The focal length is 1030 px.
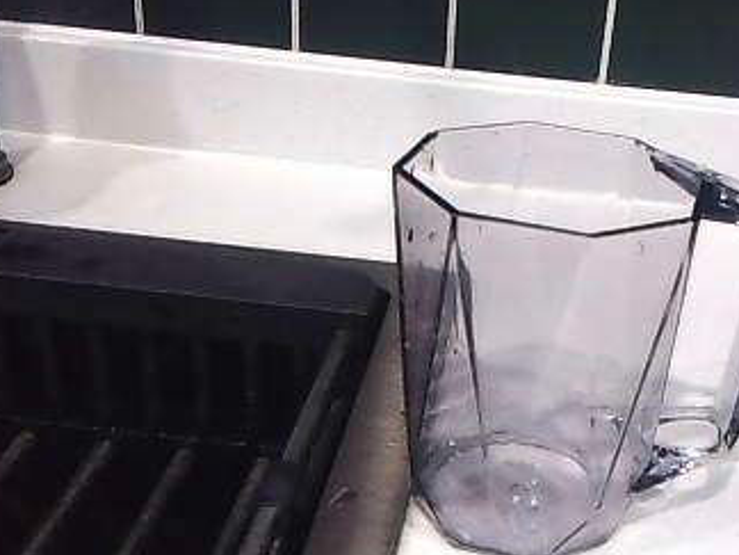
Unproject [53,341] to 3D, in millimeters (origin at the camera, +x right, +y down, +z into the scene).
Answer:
(-121, 25, 423)

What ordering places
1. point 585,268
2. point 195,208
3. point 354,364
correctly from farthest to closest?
1. point 195,208
2. point 354,364
3. point 585,268

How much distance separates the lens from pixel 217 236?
1.536ft

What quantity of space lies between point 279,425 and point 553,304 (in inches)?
8.45

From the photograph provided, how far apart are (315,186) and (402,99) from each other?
61 mm

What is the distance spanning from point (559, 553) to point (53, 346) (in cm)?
23.1

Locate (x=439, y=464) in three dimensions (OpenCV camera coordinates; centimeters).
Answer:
(1.8, 5.0, 27.4)

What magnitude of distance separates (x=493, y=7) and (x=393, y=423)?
0.848ft

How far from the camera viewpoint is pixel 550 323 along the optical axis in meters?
0.233

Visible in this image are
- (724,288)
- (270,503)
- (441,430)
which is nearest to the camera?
(441,430)

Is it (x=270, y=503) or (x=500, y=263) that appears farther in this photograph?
(x=270, y=503)

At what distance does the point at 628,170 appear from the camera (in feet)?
0.874

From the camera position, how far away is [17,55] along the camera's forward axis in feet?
1.797

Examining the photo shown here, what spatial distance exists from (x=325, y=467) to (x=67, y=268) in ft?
0.504

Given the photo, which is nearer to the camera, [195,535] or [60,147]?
[195,535]

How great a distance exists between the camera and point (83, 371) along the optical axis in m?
0.427

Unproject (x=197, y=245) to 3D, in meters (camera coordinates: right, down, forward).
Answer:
(-0.070, -0.013, 0.439)

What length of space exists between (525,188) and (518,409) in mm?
59

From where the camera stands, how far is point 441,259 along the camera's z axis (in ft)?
0.779

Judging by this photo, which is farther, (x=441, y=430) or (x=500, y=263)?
(x=441, y=430)

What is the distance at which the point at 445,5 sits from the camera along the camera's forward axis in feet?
1.680

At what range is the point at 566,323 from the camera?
23.2cm

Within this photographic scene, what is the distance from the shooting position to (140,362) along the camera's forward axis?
42.1cm
